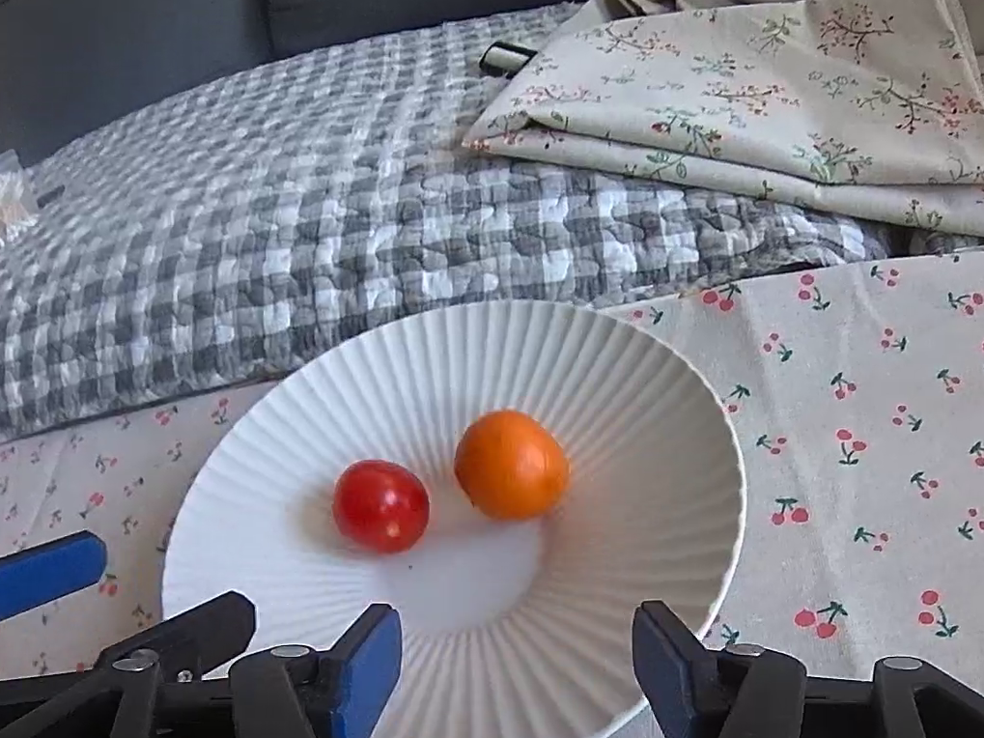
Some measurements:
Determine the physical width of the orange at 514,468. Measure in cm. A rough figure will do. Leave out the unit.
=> 4
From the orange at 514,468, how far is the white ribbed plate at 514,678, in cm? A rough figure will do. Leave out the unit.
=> 8
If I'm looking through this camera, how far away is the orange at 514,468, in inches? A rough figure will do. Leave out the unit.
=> 10
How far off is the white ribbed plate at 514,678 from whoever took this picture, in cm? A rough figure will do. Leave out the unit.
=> 22
